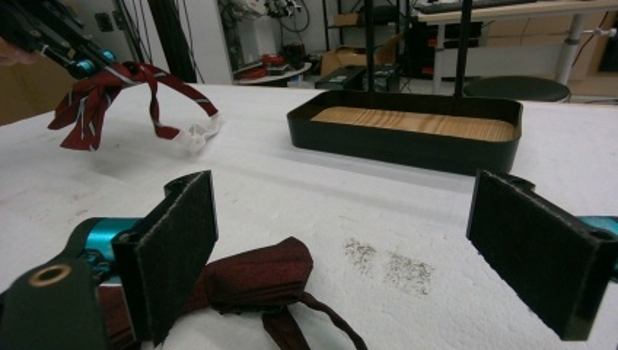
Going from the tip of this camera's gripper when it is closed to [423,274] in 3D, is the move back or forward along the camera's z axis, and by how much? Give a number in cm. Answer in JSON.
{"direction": "forward", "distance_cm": 5.1}

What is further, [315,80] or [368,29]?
[315,80]

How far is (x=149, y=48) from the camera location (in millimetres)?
1309

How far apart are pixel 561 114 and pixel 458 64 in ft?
0.398

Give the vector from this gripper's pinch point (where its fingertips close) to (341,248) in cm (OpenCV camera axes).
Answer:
(1.0, 3.7, 7.4)

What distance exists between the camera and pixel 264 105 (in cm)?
44.6

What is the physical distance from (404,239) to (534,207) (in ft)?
0.390

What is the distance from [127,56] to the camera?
205.7 cm

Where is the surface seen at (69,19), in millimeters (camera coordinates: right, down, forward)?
(-243, -156, 318)

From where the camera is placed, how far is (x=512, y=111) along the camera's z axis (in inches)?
11.14

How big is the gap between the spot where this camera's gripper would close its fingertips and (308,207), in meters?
0.115

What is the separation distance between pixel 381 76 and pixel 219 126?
1.493m

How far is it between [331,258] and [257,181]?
4.35 inches

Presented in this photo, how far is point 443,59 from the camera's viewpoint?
5.436ft

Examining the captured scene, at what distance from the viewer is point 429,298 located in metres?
0.151

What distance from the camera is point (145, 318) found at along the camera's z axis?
0.062 m

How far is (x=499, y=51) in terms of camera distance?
1588 mm

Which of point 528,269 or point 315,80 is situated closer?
point 528,269

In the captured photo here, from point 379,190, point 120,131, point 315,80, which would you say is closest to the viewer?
point 379,190

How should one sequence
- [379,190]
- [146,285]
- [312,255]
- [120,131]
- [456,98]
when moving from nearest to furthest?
[146,285], [312,255], [379,190], [456,98], [120,131]

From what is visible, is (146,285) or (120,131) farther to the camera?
(120,131)

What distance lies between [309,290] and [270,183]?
11.7 centimetres

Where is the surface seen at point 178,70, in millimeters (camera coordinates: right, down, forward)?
(-581, -461, 1405)

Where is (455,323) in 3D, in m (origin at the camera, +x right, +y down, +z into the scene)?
(0.065, 0.066, 0.139)

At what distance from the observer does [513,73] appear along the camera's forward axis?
1.626m

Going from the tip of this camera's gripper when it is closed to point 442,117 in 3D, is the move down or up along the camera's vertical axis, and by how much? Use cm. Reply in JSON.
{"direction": "up", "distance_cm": 6.3}

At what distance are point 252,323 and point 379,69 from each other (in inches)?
72.67
